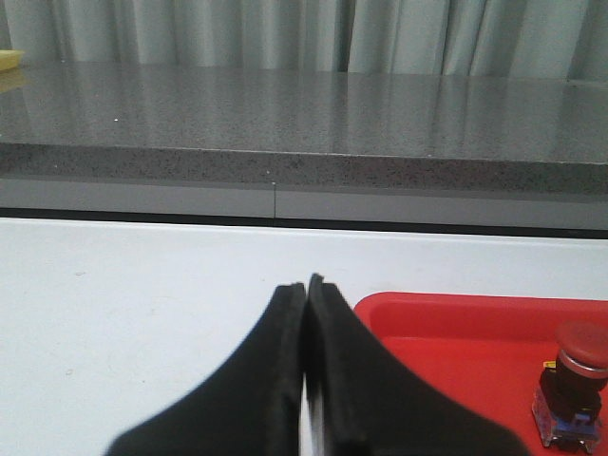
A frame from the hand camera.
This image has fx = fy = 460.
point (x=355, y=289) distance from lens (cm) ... 45.5
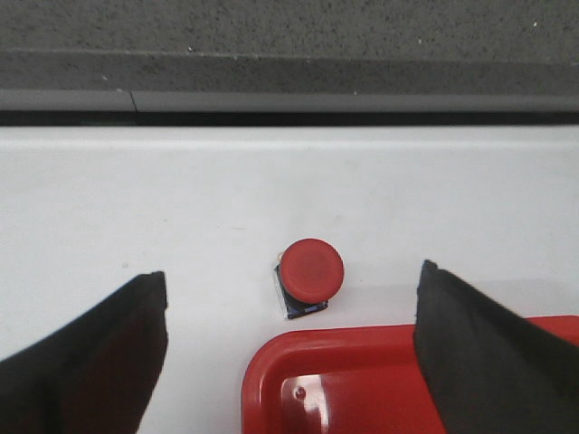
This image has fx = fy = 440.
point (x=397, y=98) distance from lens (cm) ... 35.3
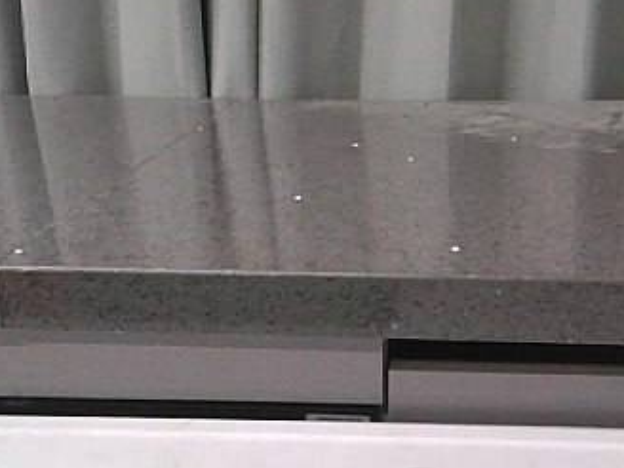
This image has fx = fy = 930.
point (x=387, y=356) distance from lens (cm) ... 55.6
